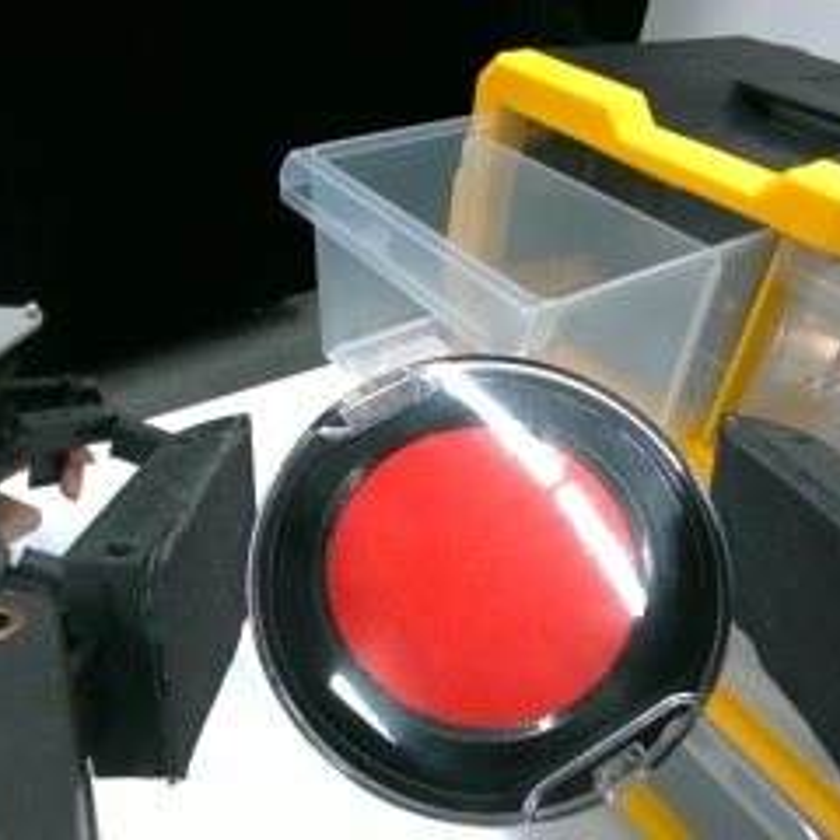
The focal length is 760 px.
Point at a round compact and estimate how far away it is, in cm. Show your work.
Location: (488, 561)
Edges: (250, 591), (726, 591)
Span in the image = 726 − 250 = 476 px
True span ≈ 5.0 cm
Distance = focal length × true span / span in the image = 760 × 5.0 / 476 = 8.0 cm
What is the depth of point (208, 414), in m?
0.598
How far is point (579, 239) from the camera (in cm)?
25.5
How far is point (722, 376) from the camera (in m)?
0.253
